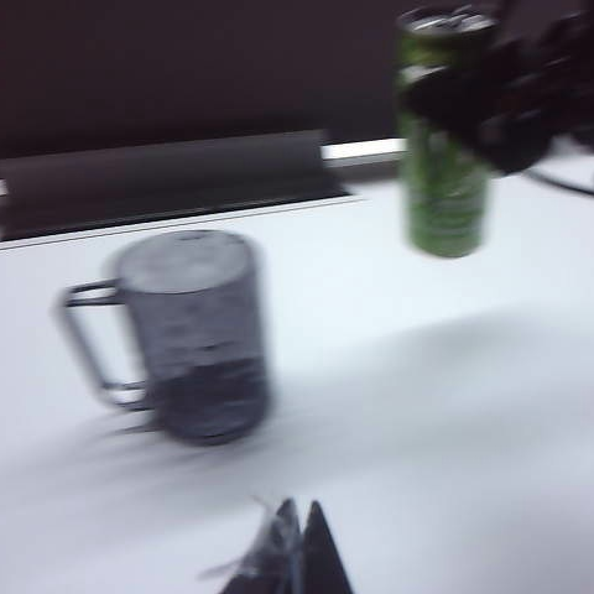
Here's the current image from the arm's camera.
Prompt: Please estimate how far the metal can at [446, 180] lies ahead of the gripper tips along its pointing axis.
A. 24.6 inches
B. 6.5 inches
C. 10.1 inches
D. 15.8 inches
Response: C

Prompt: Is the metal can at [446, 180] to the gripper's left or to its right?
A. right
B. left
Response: A

